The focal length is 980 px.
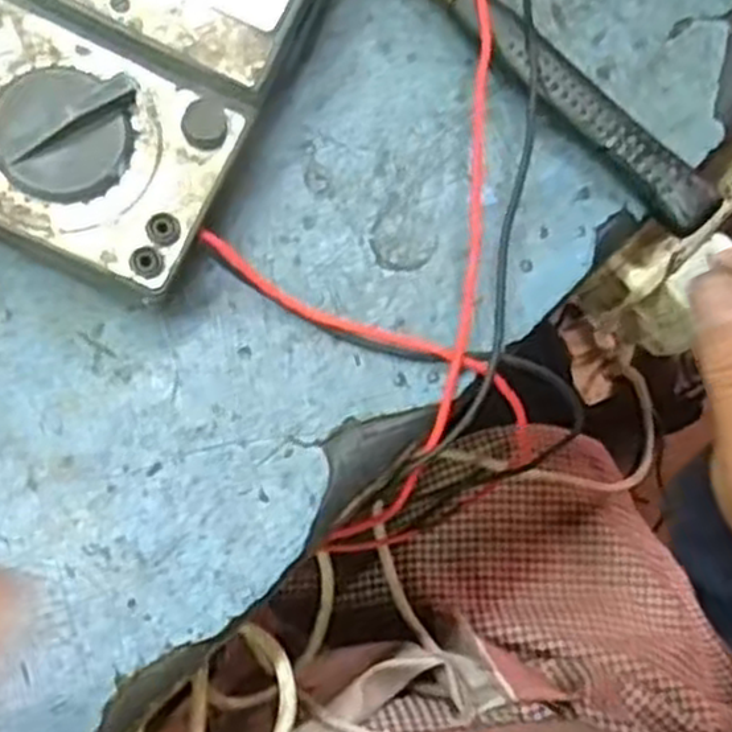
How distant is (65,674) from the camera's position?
1.031ft

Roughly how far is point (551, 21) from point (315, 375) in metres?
0.178

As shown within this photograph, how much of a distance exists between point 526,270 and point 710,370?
89 mm

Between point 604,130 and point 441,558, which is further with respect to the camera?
point 441,558

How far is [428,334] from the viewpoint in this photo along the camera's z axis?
0.363 meters

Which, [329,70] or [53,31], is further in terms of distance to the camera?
[329,70]

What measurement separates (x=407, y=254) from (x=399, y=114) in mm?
58

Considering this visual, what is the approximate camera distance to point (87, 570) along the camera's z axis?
32.6 cm

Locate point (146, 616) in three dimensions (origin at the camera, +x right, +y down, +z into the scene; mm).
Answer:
(-74, 84, 321)

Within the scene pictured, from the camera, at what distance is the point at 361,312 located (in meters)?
0.363

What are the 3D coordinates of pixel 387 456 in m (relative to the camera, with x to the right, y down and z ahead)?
(0.007, 0.033, 0.353)

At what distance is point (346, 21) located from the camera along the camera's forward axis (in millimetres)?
397

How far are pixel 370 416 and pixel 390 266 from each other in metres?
0.059

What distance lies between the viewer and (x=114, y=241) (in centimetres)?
32.1

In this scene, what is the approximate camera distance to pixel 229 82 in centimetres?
33.3

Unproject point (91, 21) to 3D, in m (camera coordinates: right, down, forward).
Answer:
(-0.093, -0.116, 0.328)

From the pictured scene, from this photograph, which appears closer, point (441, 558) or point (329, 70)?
point (329, 70)

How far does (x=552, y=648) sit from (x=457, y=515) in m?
0.098

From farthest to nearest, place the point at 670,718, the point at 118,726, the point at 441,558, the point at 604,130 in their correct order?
1. the point at 441,558
2. the point at 670,718
3. the point at 604,130
4. the point at 118,726

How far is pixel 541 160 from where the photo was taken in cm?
38.6

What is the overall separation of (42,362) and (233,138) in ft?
0.347

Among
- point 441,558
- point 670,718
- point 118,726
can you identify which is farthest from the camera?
point 441,558

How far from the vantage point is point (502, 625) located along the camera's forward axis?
1.883ft
